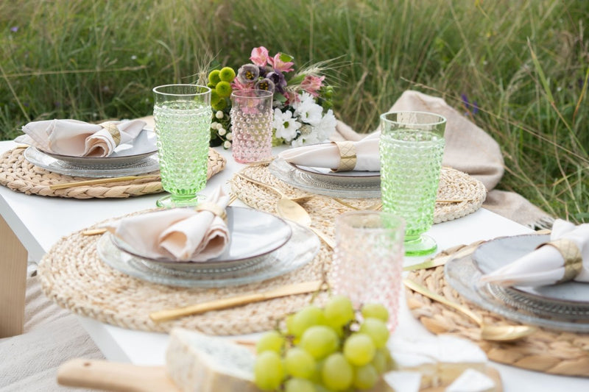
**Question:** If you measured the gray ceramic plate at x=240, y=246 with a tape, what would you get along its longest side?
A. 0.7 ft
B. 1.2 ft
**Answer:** A

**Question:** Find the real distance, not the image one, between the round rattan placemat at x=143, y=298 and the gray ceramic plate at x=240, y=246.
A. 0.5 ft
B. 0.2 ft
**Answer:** A

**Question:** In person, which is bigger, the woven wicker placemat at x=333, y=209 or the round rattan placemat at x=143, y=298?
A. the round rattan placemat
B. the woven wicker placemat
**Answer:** B

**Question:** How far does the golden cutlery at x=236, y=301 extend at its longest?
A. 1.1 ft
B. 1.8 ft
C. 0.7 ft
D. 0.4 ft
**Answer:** C

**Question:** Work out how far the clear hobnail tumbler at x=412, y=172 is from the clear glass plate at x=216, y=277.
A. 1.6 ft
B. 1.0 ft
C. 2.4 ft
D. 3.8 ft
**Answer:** B

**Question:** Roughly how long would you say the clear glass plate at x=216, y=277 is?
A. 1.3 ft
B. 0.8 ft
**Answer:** B

